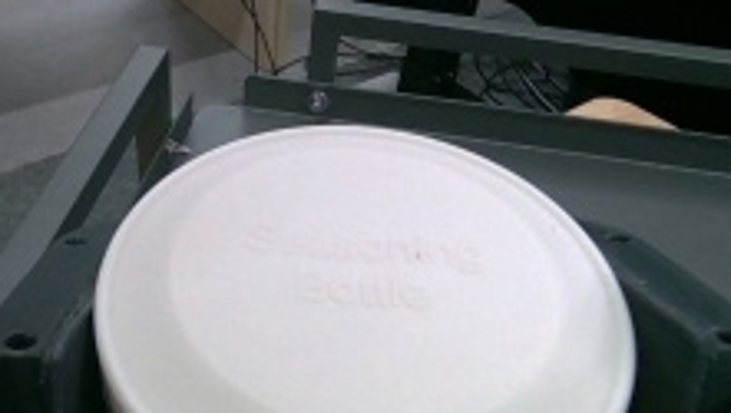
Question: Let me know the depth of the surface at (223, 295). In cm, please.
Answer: about 7 centimeters

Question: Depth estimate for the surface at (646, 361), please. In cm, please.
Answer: about 8 centimeters

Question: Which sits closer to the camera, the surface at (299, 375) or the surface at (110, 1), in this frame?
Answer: the surface at (299, 375)

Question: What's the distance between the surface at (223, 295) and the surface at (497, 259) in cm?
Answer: about 3 centimeters

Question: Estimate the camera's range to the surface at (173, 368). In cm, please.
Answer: about 6 centimeters

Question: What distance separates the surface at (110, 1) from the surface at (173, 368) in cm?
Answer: about 230 centimeters

